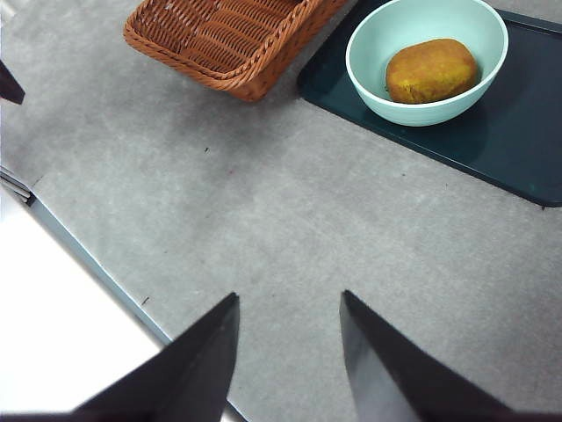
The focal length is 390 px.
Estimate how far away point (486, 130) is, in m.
0.327
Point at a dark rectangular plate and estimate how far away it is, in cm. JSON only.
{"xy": [504, 141], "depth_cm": 31.9}
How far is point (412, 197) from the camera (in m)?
0.324
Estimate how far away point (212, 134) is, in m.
0.415
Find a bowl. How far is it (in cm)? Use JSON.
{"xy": [400, 24], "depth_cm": 35.4}
